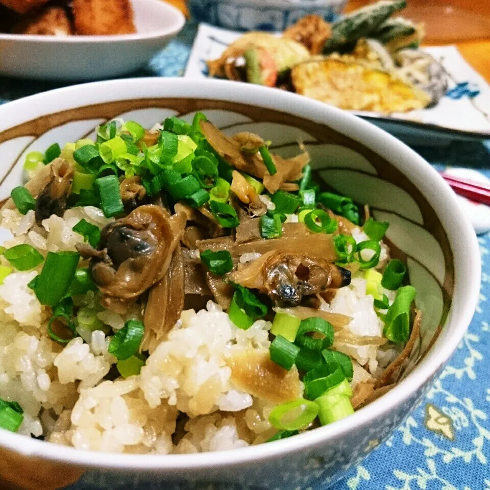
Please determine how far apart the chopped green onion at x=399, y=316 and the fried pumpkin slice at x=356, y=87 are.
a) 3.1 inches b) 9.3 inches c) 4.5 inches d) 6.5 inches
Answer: d
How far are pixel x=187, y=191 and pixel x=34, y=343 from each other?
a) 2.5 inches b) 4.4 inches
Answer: a
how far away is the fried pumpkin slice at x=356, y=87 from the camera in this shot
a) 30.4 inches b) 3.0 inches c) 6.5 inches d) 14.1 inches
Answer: d
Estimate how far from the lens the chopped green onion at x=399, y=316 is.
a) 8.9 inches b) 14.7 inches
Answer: a
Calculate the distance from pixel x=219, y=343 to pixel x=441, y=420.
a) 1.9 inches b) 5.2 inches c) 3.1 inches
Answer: c
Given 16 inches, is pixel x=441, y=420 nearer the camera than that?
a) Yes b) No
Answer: a
